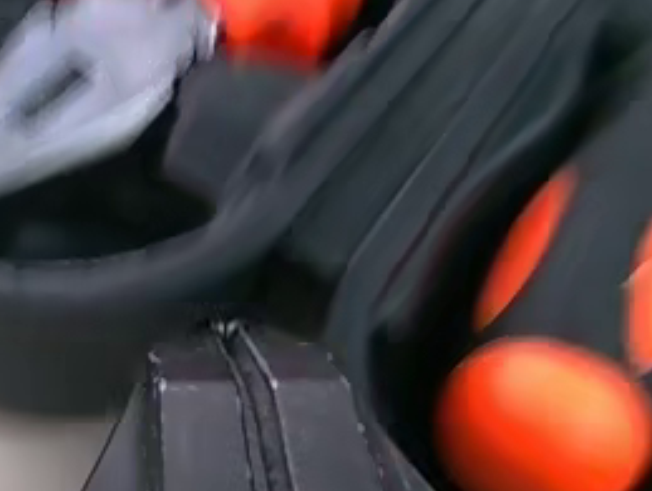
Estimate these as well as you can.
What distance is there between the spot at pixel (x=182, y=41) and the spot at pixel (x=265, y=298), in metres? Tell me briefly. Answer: Around 0.038 metres, point to point.
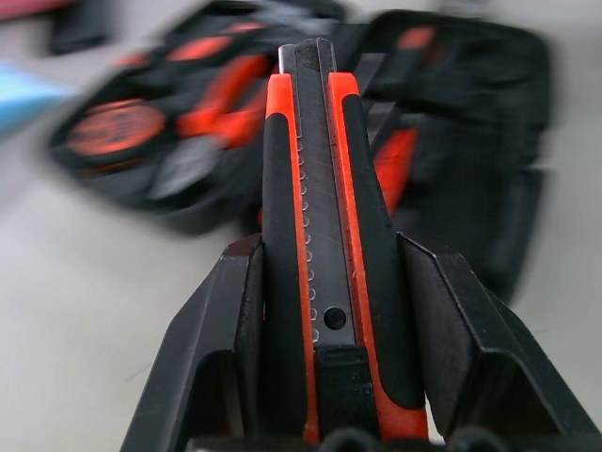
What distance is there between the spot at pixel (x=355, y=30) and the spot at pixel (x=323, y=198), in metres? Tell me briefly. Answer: Around 0.226 metres, point to point.
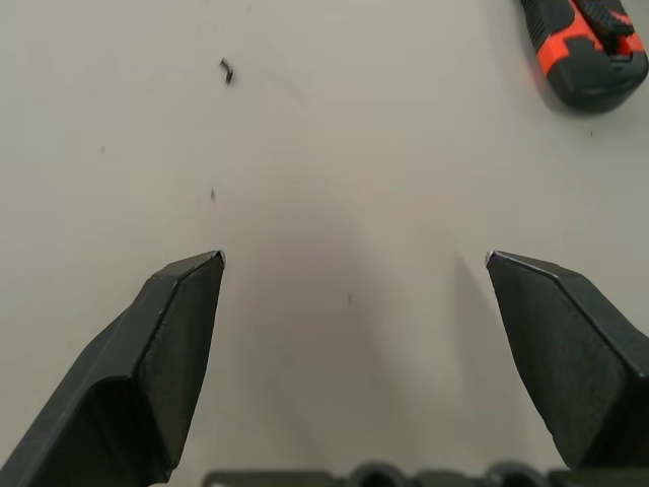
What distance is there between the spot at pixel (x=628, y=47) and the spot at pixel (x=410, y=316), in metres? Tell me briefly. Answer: Around 0.134 metres, point to point.
